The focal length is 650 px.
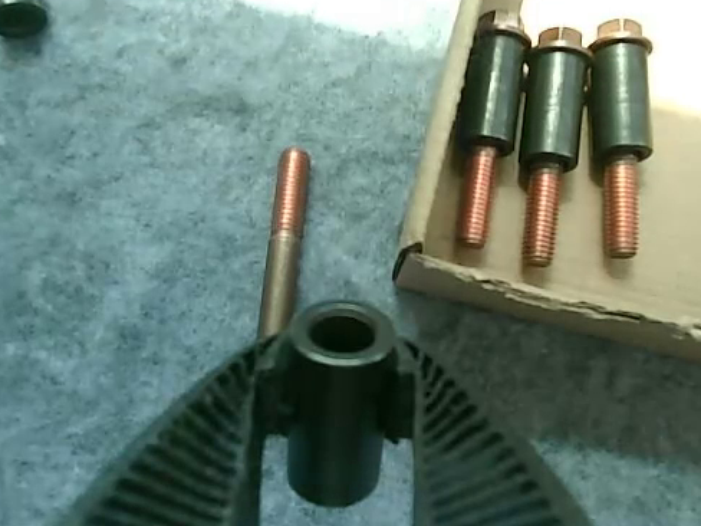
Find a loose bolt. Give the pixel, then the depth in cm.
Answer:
[282, 242], 19.1 cm

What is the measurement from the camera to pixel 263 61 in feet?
0.697

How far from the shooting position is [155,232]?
19.9 cm

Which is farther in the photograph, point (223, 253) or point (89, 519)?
point (223, 253)

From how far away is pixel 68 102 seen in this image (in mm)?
207

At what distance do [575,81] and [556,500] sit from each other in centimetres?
14.6

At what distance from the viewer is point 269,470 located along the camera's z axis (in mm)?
184

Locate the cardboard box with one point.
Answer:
(588, 296)

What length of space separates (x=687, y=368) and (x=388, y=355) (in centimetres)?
12.3

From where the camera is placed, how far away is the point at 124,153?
0.204 metres

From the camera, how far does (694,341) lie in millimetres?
156

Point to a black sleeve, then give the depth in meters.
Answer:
(332, 401), 0.114 meters

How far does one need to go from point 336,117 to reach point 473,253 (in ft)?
0.205

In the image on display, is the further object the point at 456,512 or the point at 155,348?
the point at 155,348

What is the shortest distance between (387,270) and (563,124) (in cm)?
7.0

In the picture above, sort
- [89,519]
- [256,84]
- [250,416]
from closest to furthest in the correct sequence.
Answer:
[89,519] < [250,416] < [256,84]

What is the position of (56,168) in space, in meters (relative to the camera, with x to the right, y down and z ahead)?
(-0.090, -0.029, 0.202)

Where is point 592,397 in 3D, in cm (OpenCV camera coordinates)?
(7.1, 4.0, 19.1)

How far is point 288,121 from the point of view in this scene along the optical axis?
0.208m

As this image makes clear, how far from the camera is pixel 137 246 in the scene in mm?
197
